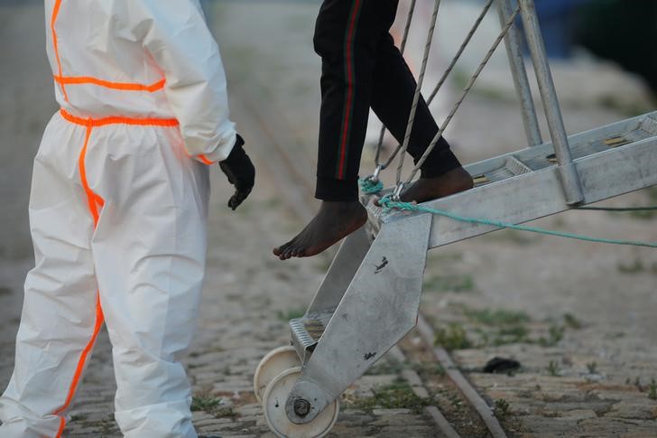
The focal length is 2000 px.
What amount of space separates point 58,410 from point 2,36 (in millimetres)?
33962

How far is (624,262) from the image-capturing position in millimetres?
16781

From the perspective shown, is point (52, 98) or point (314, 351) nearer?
point (314, 351)

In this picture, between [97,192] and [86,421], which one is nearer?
[97,192]

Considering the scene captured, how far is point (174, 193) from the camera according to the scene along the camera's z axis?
746cm

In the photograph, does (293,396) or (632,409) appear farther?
(632,409)

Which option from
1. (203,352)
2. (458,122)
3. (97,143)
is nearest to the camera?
(97,143)

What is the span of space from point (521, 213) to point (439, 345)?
471 centimetres

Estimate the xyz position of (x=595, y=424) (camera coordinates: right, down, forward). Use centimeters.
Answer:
(123, 95, 925)

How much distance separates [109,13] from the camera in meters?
7.12

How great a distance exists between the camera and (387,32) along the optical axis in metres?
7.94

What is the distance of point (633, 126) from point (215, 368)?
11.9 feet

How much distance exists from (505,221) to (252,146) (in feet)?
54.9

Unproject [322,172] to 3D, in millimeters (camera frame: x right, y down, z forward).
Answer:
(-22, -178, 7582)

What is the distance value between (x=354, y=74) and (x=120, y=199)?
99 centimetres

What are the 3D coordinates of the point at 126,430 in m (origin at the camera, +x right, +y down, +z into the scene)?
(-0.74, 0.77, 7.35)

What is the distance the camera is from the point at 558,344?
487 inches

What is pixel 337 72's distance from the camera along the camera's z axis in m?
7.38

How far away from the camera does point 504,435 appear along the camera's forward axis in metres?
8.66

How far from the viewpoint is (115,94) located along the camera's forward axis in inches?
290

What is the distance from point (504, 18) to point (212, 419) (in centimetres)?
251

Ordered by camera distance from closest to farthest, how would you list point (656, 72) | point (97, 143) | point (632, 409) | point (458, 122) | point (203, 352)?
point (97, 143) < point (632, 409) < point (203, 352) < point (458, 122) < point (656, 72)

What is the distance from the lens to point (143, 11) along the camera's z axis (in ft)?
23.2
